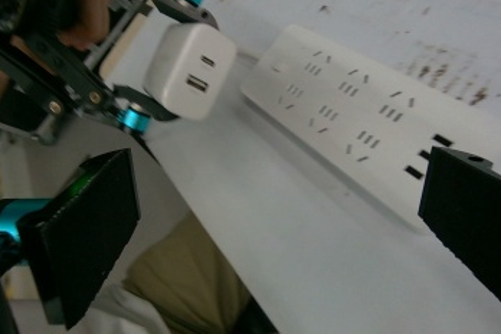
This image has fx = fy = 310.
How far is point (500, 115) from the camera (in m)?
0.220
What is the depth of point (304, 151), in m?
0.292
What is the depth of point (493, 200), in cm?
7.5
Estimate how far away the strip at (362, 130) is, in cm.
23.4
